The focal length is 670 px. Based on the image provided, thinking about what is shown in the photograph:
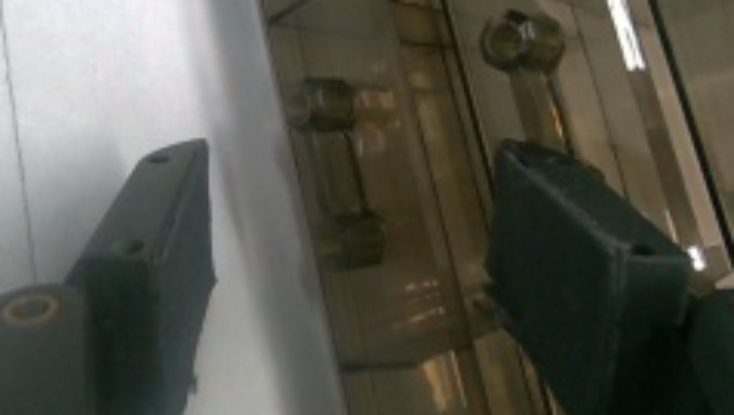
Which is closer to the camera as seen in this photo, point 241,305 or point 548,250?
point 548,250

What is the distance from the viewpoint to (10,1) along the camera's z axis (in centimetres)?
9.9

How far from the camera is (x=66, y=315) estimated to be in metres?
0.060

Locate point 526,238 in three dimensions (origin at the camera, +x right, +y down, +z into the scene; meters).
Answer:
(0.019, 0.004, 0.085)

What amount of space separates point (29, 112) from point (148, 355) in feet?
0.171

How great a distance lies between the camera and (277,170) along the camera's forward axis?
135 millimetres

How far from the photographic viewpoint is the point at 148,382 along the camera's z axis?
6.9 centimetres

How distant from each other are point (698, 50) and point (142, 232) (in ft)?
0.260

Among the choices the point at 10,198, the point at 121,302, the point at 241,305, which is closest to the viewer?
the point at 121,302

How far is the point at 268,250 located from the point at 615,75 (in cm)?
6.8

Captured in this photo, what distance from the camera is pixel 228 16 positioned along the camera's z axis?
0.134 metres

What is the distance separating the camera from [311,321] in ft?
0.440

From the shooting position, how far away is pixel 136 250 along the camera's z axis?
0.067 metres

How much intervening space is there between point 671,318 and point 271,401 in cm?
7.5

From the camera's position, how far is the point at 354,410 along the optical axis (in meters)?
0.127

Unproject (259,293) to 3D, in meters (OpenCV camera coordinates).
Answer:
(-0.020, 0.016, 0.126)

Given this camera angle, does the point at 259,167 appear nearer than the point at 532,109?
No
